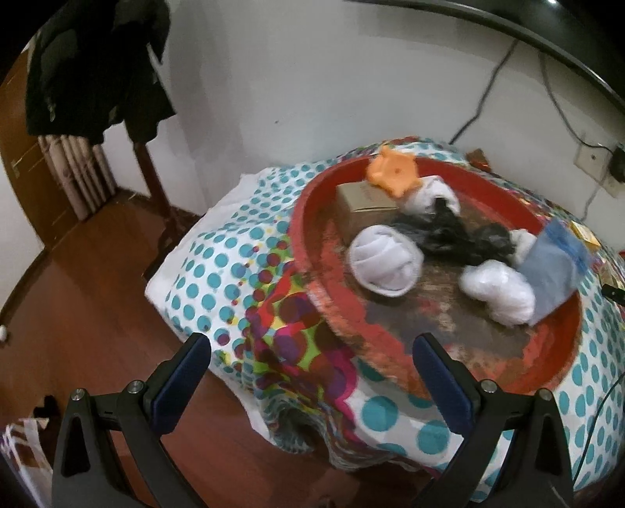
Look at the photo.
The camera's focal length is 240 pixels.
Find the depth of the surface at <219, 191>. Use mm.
927 mm
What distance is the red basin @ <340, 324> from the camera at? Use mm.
131 mm
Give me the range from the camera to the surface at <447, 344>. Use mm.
156 mm
